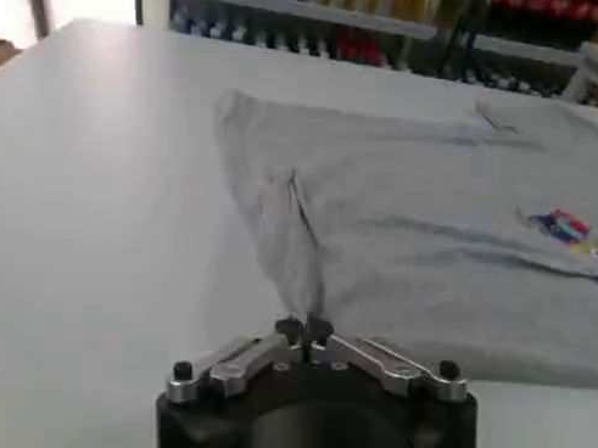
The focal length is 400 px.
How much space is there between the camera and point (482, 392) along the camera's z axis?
8.67 inches

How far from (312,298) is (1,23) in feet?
7.616

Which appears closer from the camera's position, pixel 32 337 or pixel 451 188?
pixel 32 337

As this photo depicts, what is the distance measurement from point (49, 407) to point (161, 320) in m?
0.064

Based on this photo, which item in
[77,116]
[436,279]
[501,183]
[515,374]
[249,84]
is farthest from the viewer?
[249,84]

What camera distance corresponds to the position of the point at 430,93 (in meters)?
0.590

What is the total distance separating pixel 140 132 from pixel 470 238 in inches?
11.73

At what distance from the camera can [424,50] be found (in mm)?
1411

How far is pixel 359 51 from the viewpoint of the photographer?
1371 mm

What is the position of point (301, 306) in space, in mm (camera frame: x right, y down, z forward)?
(1, 48, 234)

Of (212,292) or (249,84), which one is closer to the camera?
(212,292)

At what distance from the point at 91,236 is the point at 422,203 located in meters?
0.259

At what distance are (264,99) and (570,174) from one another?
351mm

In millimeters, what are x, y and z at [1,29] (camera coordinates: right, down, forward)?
(-1408, -920, 1828)

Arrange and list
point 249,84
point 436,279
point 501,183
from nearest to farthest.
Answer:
point 436,279 → point 501,183 → point 249,84

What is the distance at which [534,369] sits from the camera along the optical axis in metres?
0.235

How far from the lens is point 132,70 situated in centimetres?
46.3

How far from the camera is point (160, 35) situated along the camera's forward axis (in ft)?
1.857

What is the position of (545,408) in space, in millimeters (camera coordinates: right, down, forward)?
(132, 99, 220)

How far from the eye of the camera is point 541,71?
1.589 m

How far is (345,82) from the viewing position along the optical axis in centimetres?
56.0

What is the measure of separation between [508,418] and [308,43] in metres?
1.430

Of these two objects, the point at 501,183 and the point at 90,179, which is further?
the point at 501,183
